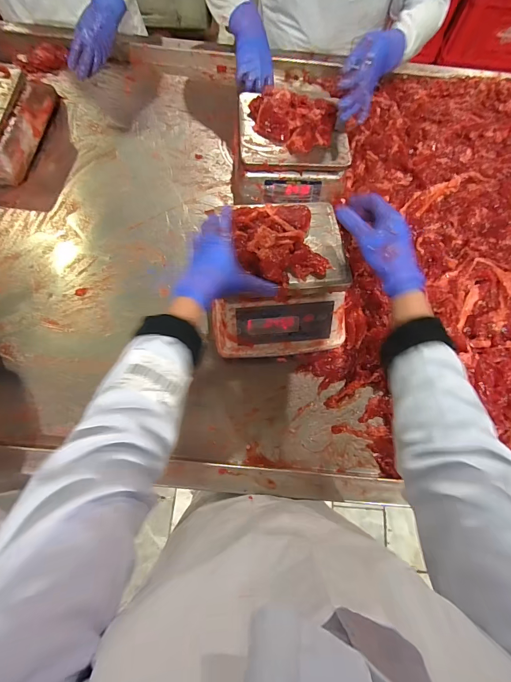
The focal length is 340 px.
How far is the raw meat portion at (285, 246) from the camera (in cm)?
52.3
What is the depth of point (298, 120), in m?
0.66
